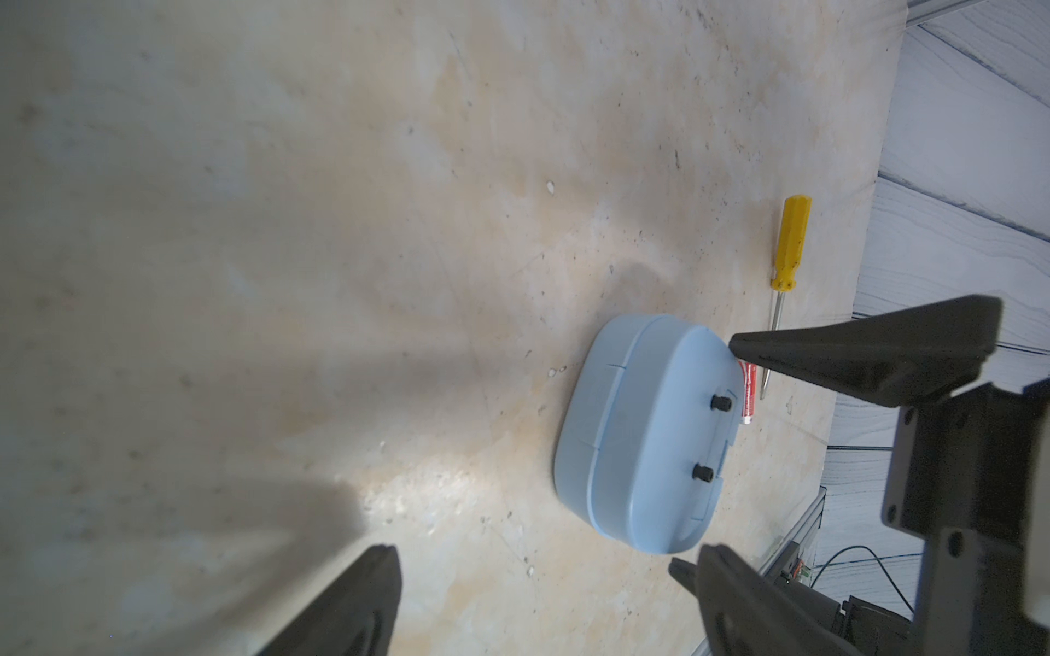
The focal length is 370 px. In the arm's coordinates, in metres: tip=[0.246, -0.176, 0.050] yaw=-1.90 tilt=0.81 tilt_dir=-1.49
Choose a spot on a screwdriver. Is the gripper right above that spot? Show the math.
Screwdriver: pixel (796, 206)
Spot straight below the gripper: (458, 494)
Error right in the image ≈ 0.286 m
Error up in the image ≈ 0.115 m
Image right, in the arm's axes = (cos(yaw), sin(yaw)) = (cos(-1.90), sin(-1.90)) = (-0.323, -0.946)
Image up, in the arm's axes = (-sin(yaw), cos(yaw)) = (0.946, -0.323)
Move = error right × image right + error up × image up = 0.286 × (-0.323, -0.946) + 0.115 × (0.946, -0.323) = (0.016, -0.308) m
Target = tip + move = (0.246, -0.176) + (0.016, -0.308) = (0.262, -0.484) m
Distance to move = √(0.016² + (-0.308)²) = 0.308 m
Lined up (within 0.02 m)? 0.308 ≥ 0.02, so no
